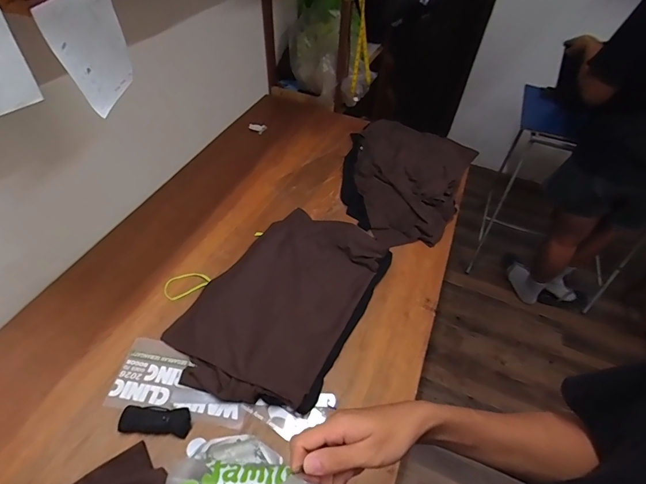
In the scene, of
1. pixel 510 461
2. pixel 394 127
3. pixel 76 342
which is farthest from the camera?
pixel 394 127

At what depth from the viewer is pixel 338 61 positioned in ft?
4.550

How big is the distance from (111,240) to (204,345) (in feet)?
1.589

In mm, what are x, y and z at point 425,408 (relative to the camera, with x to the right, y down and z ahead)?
(106, 173, 377)

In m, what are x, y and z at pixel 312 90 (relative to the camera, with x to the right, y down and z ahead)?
(-0.045, -0.635, 1.527)

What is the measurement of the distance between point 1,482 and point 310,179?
1.015 metres

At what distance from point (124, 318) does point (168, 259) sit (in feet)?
0.699

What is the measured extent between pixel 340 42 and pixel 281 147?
1.441 feet

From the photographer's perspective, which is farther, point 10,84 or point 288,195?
point 288,195

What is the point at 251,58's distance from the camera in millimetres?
1618

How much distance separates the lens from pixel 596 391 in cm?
35.8

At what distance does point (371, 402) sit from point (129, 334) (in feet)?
1.846

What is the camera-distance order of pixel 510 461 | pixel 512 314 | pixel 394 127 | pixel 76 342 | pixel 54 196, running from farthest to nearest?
pixel 512 314 → pixel 394 127 → pixel 54 196 → pixel 76 342 → pixel 510 461

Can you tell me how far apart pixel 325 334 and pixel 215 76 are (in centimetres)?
144.6

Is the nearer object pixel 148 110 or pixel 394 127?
pixel 394 127

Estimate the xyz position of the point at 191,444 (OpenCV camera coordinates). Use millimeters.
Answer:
(-250, 384, 692)

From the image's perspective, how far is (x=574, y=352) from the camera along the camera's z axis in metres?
1.792

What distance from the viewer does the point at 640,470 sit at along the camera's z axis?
33.6 cm

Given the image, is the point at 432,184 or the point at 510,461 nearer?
the point at 510,461

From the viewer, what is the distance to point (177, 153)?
210.5 cm

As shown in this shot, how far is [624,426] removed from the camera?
0.344 m

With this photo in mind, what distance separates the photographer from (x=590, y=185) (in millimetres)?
1347

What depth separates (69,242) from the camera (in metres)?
1.006
